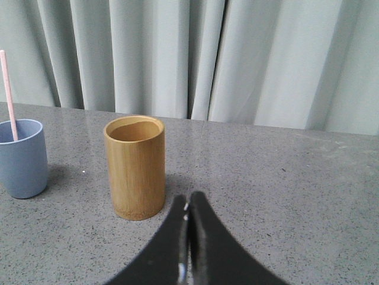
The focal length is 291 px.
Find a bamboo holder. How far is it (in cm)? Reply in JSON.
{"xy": [135, 168], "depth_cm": 37.0}
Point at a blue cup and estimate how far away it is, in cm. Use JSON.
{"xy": [23, 158], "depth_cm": 40.8}
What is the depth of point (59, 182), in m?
0.488
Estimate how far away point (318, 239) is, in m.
0.397
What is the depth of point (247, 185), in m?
0.497
